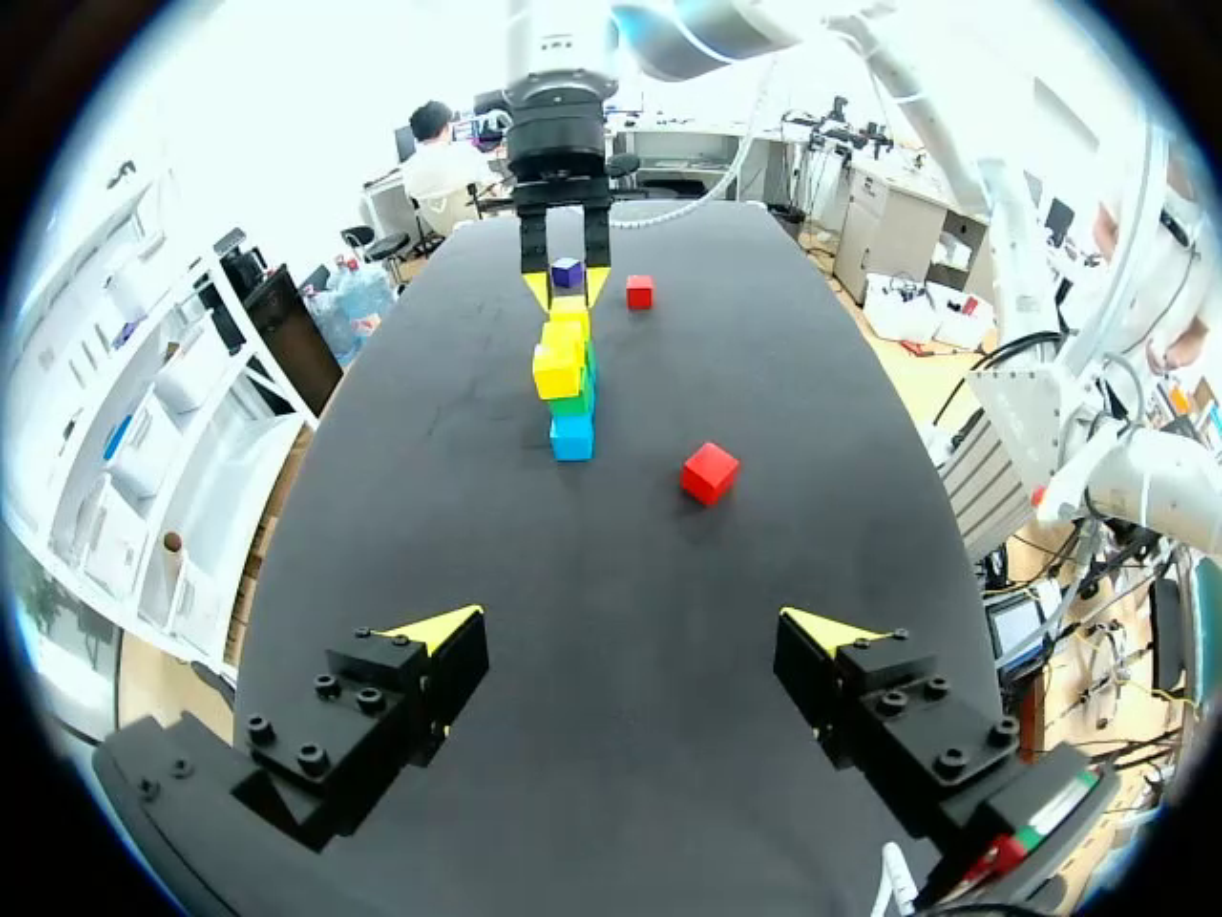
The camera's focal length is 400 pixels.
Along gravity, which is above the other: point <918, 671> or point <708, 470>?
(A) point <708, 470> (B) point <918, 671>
B
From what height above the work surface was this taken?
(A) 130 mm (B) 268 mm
B
